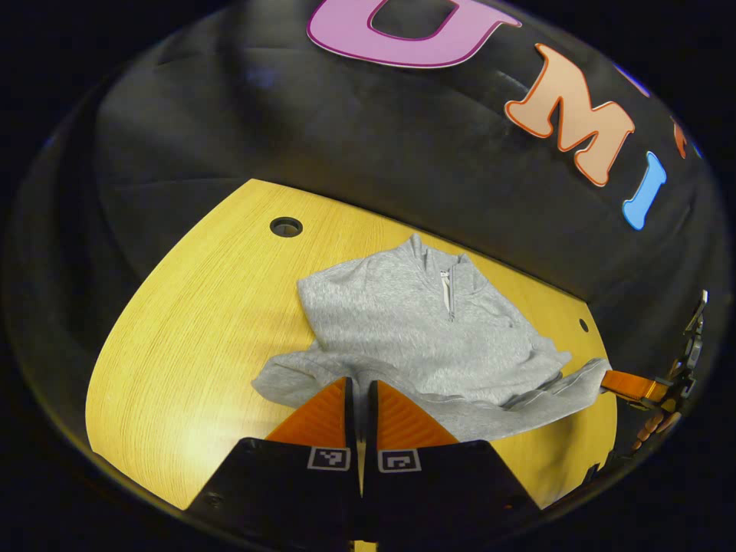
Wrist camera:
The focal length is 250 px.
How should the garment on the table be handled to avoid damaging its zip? It should be gripped by the fabric and lifted gently, without pulling on the zip.
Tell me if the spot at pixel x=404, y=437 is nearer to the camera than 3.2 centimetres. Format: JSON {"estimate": false}
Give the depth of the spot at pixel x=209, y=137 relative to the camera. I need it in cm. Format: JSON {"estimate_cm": 33.8}
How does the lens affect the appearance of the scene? The wide-angle lens makes straight edges appear curved and leaves the corners of the image dark.
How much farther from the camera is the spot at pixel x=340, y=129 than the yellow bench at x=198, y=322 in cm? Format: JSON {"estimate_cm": 14.1}
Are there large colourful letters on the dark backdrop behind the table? Yes, there are.
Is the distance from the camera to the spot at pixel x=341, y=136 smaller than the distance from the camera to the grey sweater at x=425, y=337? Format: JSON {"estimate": false}
